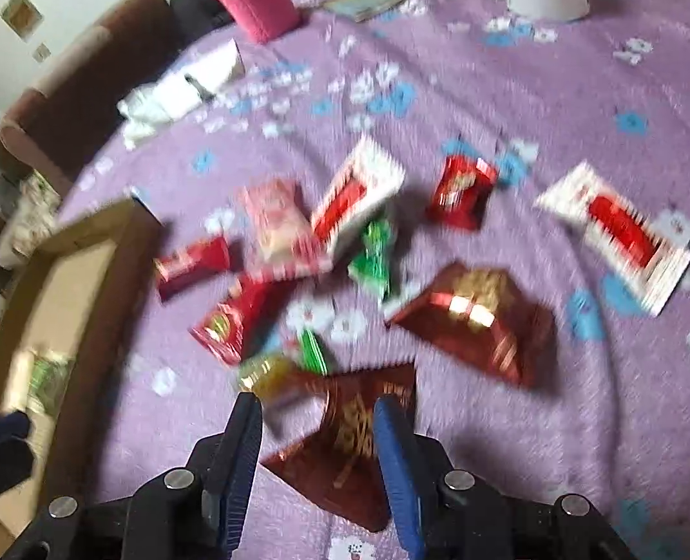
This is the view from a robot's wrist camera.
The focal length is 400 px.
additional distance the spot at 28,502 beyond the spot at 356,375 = 3.7 centimetres
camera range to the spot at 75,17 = 143.6 centimetres
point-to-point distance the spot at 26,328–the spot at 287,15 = 49.5 centimetres
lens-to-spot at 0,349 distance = 29.2 centimetres
